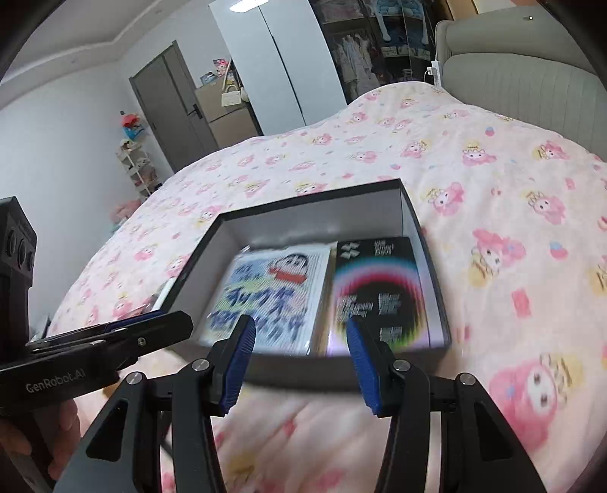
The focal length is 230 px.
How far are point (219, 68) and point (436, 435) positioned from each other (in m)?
2.509

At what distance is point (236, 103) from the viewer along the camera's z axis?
1631 millimetres

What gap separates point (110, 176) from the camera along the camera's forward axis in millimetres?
1743

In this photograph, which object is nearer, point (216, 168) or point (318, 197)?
point (318, 197)

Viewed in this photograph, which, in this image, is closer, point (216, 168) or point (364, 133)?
point (364, 133)

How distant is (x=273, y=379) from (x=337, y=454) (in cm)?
10.3

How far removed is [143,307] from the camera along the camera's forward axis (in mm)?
397

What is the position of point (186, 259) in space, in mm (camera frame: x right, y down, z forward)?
(-270, 1, 506)

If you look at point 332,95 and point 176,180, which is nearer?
point 176,180

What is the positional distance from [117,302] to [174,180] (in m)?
0.940

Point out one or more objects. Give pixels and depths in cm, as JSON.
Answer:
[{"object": "pink cartoon-print blanket", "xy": [436, 159], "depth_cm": 42.7}]

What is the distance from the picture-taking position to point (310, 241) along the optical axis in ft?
1.251

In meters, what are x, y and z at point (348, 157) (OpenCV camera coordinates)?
(0.138, -0.299, 0.632)

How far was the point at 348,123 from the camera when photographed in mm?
852

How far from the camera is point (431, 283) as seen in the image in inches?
7.04

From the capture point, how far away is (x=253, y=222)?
0.377 m

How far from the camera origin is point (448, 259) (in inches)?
10.61

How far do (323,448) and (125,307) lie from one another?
20.58 inches
